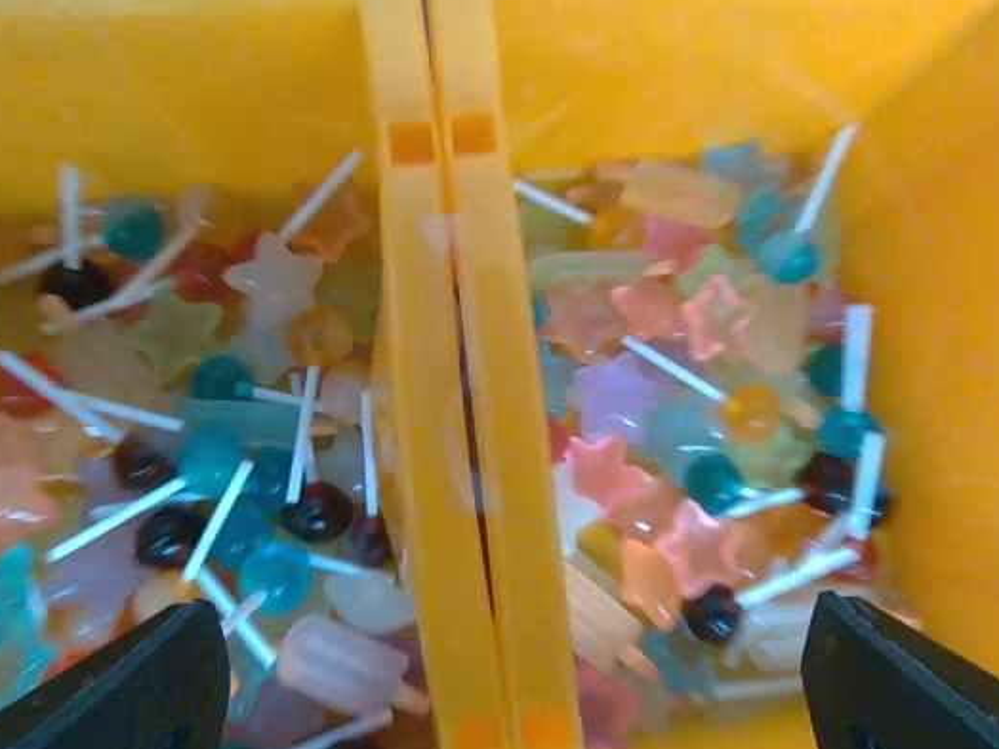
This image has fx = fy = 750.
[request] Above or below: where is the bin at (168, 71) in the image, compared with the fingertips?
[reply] above
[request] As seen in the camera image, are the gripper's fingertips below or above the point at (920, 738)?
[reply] above
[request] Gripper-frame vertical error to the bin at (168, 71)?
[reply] up 6.5 cm
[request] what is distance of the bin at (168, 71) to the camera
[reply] 13.4 cm
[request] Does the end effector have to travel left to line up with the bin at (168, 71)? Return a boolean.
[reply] true
